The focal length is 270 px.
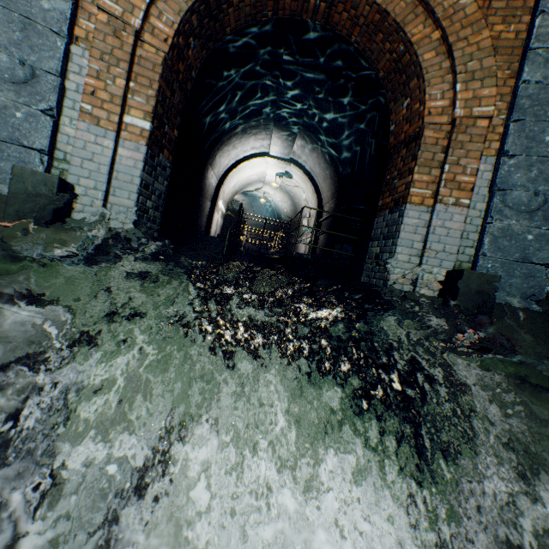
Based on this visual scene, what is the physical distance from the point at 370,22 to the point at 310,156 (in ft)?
20.6

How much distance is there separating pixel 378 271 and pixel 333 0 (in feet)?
12.2

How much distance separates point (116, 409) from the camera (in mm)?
1050

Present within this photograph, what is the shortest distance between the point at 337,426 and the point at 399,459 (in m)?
0.26

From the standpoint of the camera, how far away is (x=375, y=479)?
1.02 meters

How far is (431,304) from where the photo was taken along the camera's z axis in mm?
2955

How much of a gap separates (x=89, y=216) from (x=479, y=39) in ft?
15.9

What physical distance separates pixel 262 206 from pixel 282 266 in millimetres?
9194

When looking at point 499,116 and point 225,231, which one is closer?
point 499,116

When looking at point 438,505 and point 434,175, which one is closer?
point 438,505

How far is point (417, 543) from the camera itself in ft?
2.77

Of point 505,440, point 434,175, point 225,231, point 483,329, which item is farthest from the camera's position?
point 225,231

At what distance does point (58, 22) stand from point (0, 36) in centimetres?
51

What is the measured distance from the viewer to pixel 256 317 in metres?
2.76

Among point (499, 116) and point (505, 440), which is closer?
point (505, 440)

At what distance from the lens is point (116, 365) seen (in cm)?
127

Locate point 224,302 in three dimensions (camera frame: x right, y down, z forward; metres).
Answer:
(-0.59, 0.33, 3.23)

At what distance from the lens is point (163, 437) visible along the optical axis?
987mm

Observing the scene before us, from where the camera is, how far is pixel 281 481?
0.93m

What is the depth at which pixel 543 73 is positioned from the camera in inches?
117

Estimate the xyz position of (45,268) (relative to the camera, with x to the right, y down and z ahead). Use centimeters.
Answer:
(-149, -4, 179)

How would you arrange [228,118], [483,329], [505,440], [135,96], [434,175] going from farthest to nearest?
[228,118] > [434,175] > [135,96] > [483,329] > [505,440]

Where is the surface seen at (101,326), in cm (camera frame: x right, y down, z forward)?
(-79, 24, 126)
